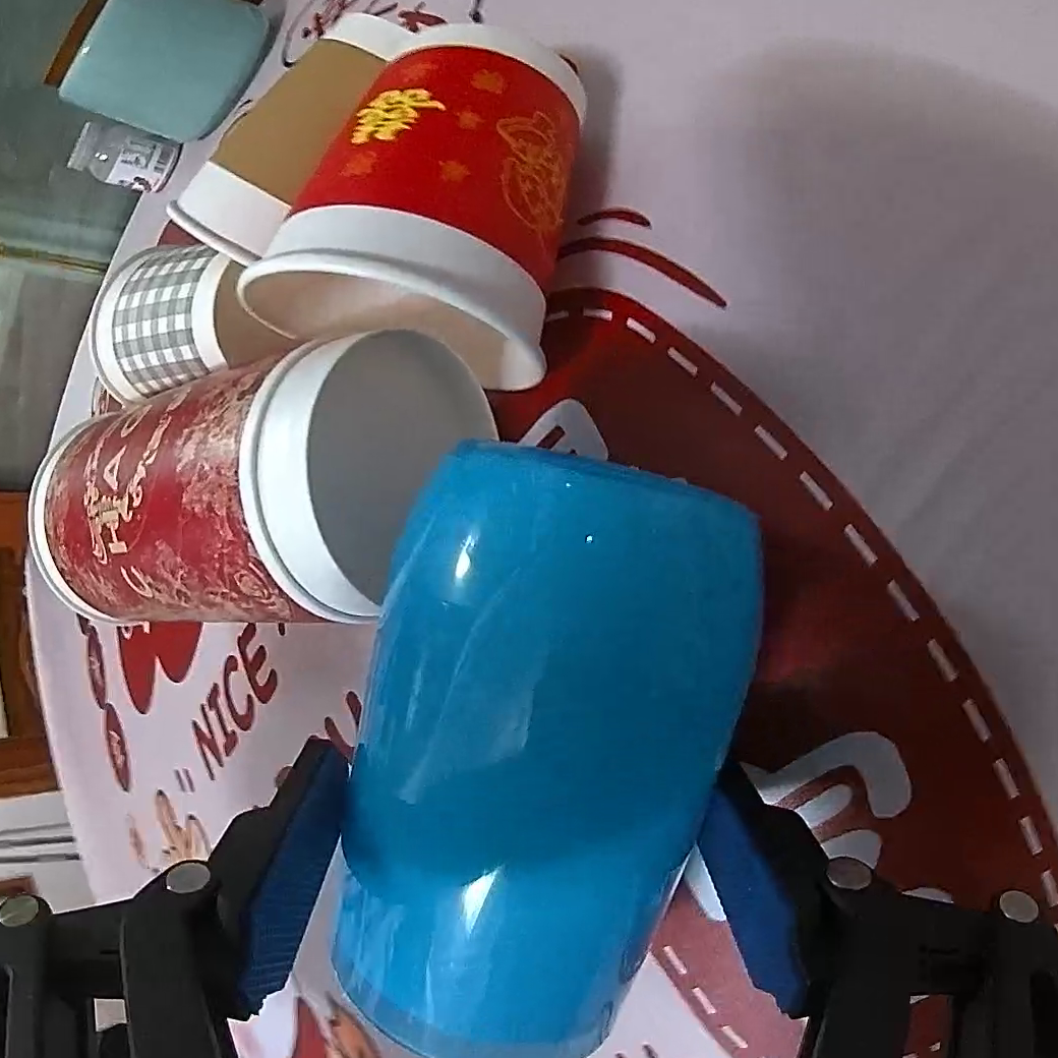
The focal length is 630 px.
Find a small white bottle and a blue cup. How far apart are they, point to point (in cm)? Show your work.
Small white bottle: at (122, 155), depth ≈ 31.1 cm
Blue cup: at (569, 623), depth ≈ 8.2 cm
Offset in the image plane ≈ 45.4 cm
Depth offset = 31.1 - 8.2 = 22.9 cm
Straight-line distance = sqrt(offset in the image plane^2 + depth offset^2) = sqrt(45.4^2 + 22.9^2) = 50.8 cm
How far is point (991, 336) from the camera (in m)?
0.085
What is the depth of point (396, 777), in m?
0.092
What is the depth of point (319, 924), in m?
0.219
